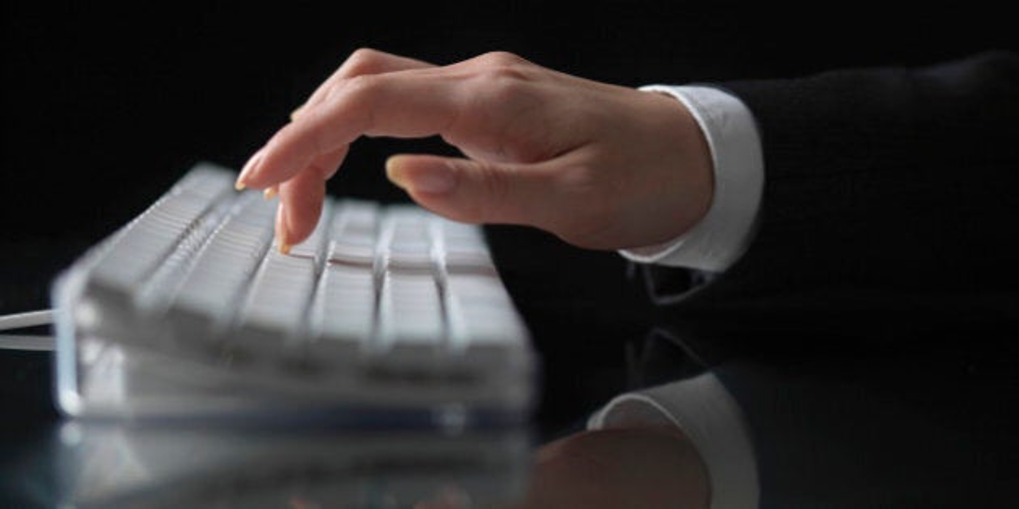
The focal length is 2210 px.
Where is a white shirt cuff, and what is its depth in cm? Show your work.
Position in the image: (728, 185)
Endpoints: (706, 270), (730, 94)
Size in the image = √((730 − 706)² + (270 − 94)²) = 178 px
True size ≈ 7.4 cm
Distance from the camera = focal length × true size / size in the image = 2210 × 7.4 / 178 = 91.9 cm
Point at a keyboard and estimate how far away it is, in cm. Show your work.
Position in the image: (290, 314)
Endpoints: (57, 304), (528, 333)
Size in the image = √((528 − 57)² + (333 − 304)²) = 472 px
True size ≈ 14.7 cm
Distance from the camera = focal length × true size / size in the image = 2210 × 14.7 / 472 = 68.8 cm
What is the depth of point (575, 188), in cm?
82.1
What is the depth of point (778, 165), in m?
0.92
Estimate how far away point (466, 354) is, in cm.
67.7
